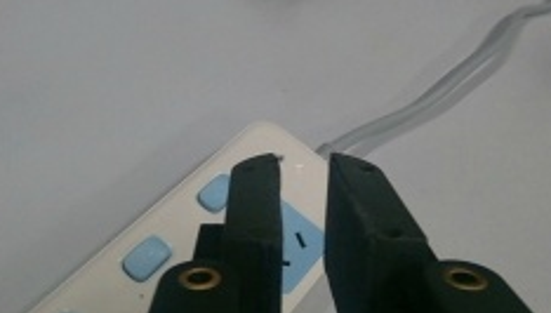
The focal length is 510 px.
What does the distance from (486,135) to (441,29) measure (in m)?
0.095

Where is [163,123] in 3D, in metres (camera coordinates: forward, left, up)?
(0.274, 0.060, 0.018)

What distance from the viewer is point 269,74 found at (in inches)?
12.18

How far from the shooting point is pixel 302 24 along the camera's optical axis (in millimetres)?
342

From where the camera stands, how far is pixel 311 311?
0.228 m

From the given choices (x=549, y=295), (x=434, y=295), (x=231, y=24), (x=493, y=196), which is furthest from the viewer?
(x=231, y=24)

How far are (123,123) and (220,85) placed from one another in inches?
2.39

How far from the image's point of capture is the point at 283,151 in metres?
0.243

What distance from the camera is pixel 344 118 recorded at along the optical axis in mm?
300

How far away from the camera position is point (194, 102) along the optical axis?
28.6cm

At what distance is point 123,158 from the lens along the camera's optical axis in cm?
25.6

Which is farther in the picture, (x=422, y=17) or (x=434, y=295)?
(x=422, y=17)

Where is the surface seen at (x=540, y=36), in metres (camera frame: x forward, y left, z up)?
(0.383, -0.194, 0.088)

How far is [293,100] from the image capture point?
301mm

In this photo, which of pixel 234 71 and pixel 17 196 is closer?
pixel 17 196

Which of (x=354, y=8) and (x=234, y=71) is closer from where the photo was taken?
(x=234, y=71)

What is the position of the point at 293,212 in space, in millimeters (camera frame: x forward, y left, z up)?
(224, -7, -25)

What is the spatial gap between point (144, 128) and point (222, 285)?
8.34 inches

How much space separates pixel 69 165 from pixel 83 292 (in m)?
0.084

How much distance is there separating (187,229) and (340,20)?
0.672 ft

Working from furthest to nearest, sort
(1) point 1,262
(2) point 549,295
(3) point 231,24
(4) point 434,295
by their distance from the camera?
(3) point 231,24
(2) point 549,295
(1) point 1,262
(4) point 434,295

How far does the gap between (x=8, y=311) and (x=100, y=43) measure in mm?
161

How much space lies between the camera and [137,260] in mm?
196
